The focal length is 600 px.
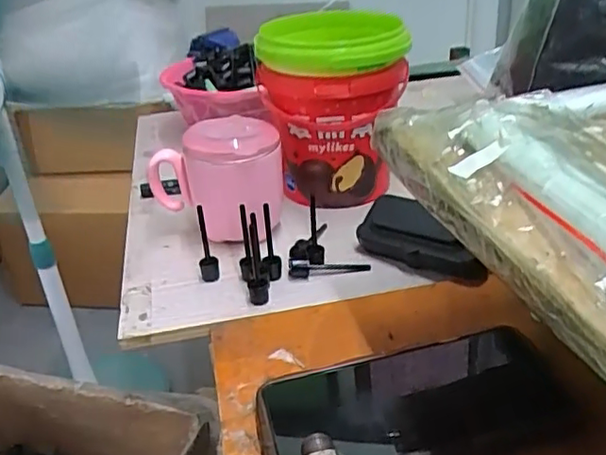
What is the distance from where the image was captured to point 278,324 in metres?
0.419

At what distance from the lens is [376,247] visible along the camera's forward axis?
1.580 ft

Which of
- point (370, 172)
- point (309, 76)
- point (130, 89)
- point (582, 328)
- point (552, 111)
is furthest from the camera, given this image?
point (130, 89)

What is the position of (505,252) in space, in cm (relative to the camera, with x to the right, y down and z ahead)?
(7.6, 0.9, 22.6)

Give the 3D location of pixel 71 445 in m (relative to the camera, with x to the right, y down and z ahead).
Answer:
(-0.337, 0.316, 0.876)

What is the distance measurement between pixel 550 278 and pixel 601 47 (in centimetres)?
25.8

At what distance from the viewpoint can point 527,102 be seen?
0.993 feet

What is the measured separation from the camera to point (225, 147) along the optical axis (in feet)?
1.531

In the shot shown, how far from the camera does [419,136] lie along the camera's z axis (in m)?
0.320

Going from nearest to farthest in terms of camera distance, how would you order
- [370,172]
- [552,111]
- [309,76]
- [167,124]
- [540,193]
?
[540,193], [552,111], [309,76], [370,172], [167,124]

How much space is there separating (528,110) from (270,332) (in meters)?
0.218

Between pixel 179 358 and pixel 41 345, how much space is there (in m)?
0.493

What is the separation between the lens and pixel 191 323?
42.7cm

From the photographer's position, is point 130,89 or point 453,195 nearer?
point 453,195

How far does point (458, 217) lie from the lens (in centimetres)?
26.2

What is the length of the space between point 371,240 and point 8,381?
577 mm

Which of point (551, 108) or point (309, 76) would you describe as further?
point (309, 76)

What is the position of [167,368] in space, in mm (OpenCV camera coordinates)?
(-334, 348, 1486)

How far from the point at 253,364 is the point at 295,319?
5.2 cm

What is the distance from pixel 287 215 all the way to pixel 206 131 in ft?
0.382

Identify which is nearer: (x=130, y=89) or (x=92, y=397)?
(x=92, y=397)

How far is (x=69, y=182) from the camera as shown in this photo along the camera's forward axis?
168.3 centimetres

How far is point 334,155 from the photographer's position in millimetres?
526
